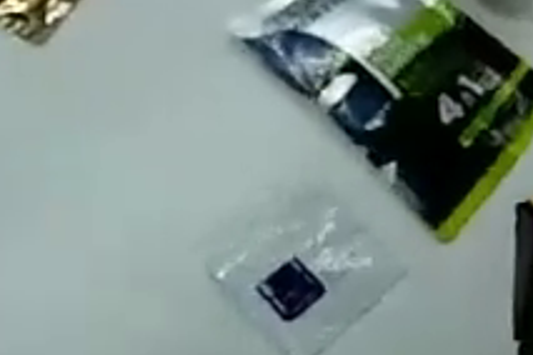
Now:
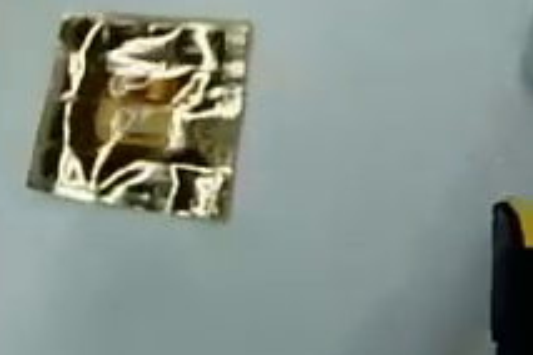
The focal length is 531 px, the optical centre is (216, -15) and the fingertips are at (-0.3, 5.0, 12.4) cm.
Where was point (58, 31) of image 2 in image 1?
out of view
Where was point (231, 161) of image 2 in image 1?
[58, 25]
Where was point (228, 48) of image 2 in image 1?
out of view
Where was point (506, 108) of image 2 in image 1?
[215, 49]
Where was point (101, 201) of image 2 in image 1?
out of view
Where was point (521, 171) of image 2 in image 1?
[209, 85]
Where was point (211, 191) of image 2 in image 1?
[43, 35]
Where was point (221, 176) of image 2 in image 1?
[50, 30]
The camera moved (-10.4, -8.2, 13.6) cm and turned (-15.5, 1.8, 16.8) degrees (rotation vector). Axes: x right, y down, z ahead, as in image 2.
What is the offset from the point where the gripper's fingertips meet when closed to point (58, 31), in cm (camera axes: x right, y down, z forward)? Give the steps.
Same point in image 1: out of view, so can't triangulate
Estimated depth: about 17.8 cm
Right of the camera: about -5.5 cm
Down from the camera: about 1.6 cm
From the fingertips = (right, down, depth) - fingertips = (-5.5, 1.6, 17.8) - (-0.3, 5.0, 12.4) = (-5.2, -3.4, 5.4) cm
Between the fingers? no
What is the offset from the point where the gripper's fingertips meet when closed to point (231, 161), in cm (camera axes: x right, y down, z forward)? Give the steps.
Same point in image 1: (58, 25)
Lens distortion: small
Corrected for the turn = (58, 25) rotated by (15.5, -1.8, -16.8) degrees = (37, -71)
Disparity in y = -71 - 161 = -232 px
Pixels from centre = -71 - (-15) = -56 px
Depth = (focal length * move down - pixels from centre * move ahead) / disparity = (531 * (-8.2) - (-56) * 13.6) / (-232) = (-4354.2 - (-761.6)) / (-232) = -3592.6 / (-232) = 15.5 cm
Right of the camera: about 0.4 cm
Down from the camera: about 5.3 cm
From the fingertips = (right, down, depth) - fingertips = (0.4, 5.3, 15.5) - (-0.3, 5.0, 12.4) = (0.7, 0.3, 3.1) cm
Between the fingers? no
